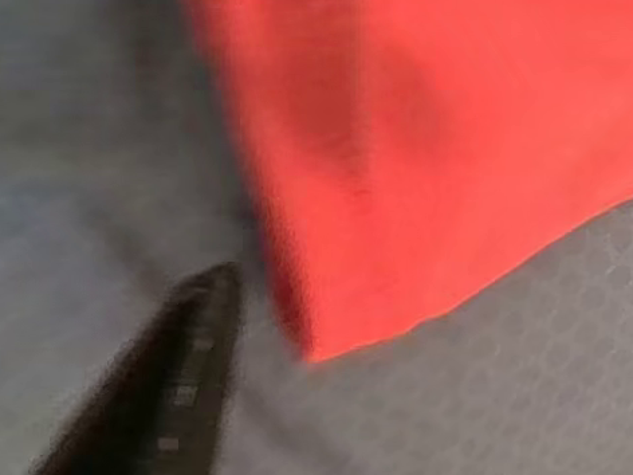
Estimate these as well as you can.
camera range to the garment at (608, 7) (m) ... 0.163
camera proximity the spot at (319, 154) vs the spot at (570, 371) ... spot at (319, 154)
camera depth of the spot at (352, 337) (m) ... 0.152
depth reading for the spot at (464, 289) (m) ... 0.163
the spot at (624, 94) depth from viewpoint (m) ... 0.170
